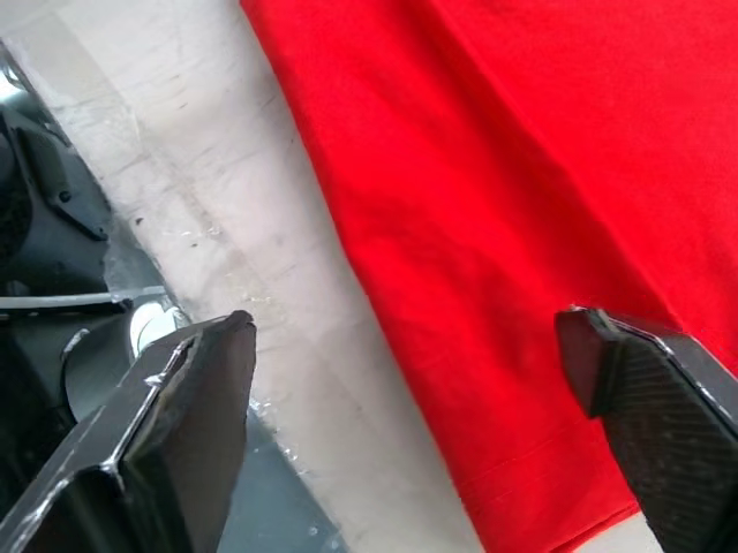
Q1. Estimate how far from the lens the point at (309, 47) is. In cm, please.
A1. 15.1 centimetres

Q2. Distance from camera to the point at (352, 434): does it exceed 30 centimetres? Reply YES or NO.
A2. NO

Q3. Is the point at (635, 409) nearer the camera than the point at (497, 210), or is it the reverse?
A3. the point at (635, 409)

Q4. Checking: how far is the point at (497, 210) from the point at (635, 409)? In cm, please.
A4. 6.9 centimetres

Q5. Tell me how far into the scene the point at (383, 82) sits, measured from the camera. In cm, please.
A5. 14.1 centimetres

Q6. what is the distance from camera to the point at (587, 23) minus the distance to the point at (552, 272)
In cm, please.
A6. 3.1 centimetres

